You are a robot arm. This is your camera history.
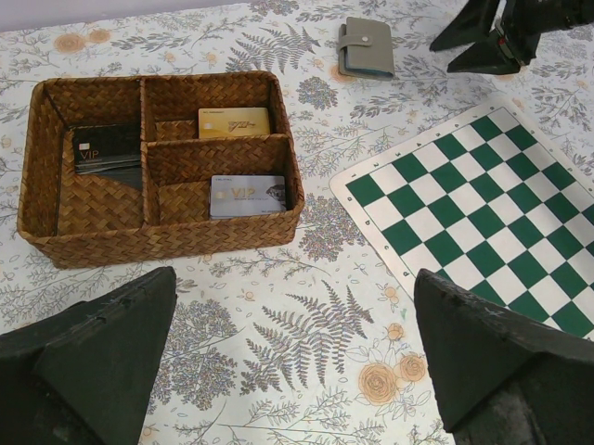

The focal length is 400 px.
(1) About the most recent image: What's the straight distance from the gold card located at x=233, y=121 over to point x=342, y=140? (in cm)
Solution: 14.6 cm.
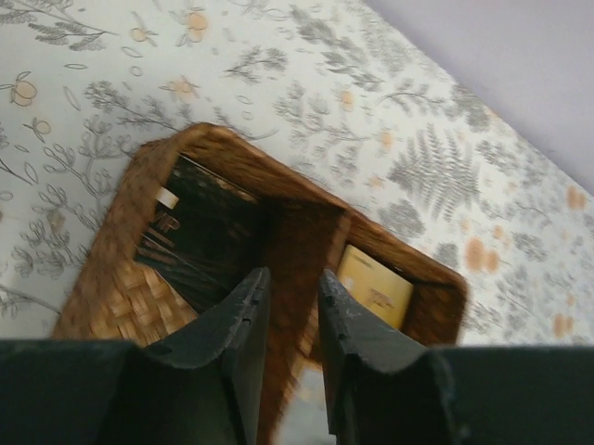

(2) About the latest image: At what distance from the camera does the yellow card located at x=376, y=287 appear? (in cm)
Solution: 32.7 cm.
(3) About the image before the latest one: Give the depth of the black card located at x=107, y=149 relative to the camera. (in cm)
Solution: 47.2 cm.
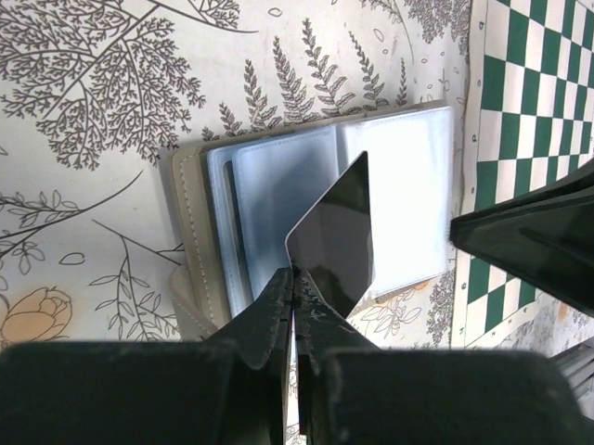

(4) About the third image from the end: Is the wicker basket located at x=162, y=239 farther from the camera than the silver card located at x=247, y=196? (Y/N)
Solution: N.
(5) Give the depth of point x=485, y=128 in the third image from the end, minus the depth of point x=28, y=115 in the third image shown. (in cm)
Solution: 46.2 cm.
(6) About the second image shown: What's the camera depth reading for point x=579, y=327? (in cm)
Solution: 64.7 cm.
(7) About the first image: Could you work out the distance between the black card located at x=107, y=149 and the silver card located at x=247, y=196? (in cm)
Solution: 17.7 cm.
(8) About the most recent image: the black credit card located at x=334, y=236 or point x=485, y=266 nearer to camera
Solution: The black credit card located at x=334, y=236.
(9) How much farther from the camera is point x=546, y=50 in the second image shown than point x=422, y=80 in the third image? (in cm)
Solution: 14.5 cm.
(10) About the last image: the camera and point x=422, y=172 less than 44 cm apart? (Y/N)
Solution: Y.
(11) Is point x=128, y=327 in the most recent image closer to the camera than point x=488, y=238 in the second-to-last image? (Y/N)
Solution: Y.
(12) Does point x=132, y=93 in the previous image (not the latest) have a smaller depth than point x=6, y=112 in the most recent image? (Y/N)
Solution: N.
